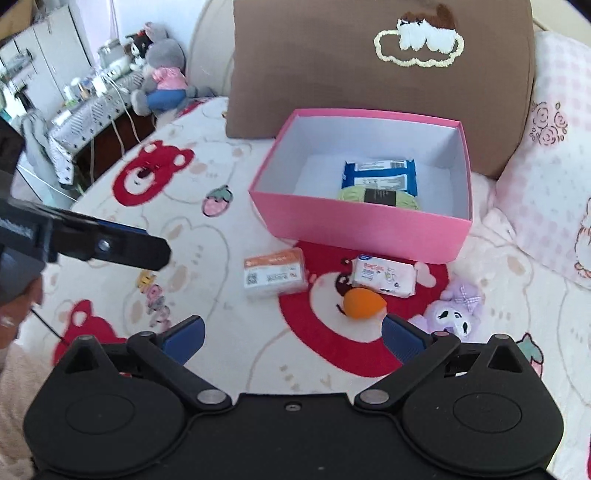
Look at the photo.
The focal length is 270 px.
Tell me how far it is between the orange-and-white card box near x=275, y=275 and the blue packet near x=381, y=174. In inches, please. My estimate is 9.4in.
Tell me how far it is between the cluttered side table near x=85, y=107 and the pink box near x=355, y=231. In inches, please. My estimate is 47.1in.
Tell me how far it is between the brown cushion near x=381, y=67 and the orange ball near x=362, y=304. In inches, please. My estimate is 14.6in.
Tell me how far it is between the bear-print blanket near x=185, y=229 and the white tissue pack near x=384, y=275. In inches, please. My estimate is 14.0in.
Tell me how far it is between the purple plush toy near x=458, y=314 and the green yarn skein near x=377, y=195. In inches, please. My estimate is 7.3in.
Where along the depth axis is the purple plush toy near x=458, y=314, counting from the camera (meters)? About 0.274m.
